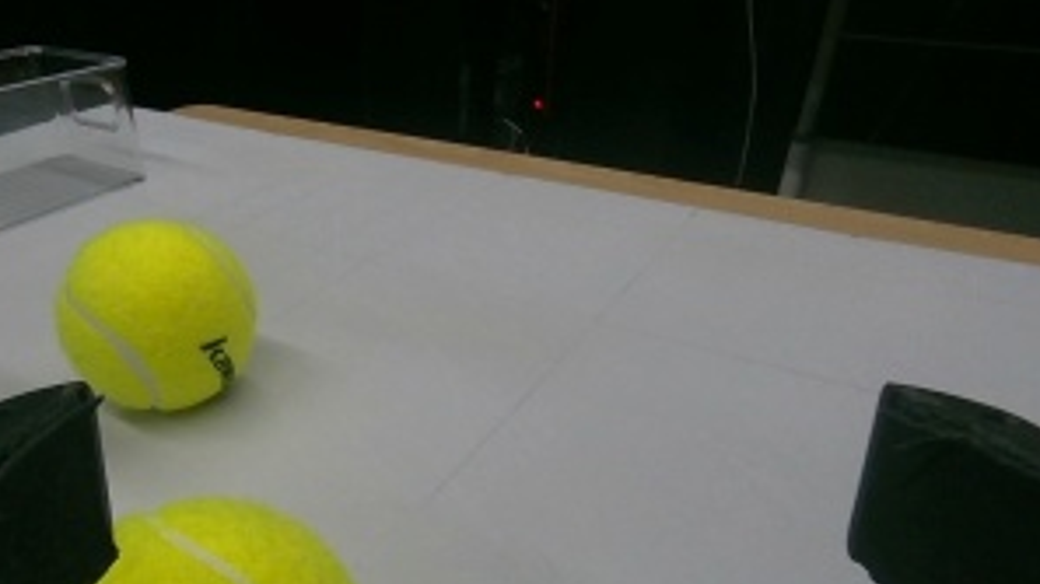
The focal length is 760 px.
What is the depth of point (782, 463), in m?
0.242
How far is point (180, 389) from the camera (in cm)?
25.0
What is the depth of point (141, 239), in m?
0.246
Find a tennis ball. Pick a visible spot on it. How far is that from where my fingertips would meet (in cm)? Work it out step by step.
Where the fingertips would meet: pixel (475, 432), depth ≈ 11.2 cm
Tennis ball: pixel (155, 295), depth ≈ 23.9 cm
Forward = object depth - fingertip depth = 23.9 - 11.2 = 12.7 cm
Right of the fingertips ≈ -9.0 cm
Down from the fingertips ≈ -3.5 cm
Straight-line distance = sqrt(forward^2 + right^2 + down^2) = sqrt(12.7^2 + (-9.0)^2 + (-3.5)^2) = 16.0 cm
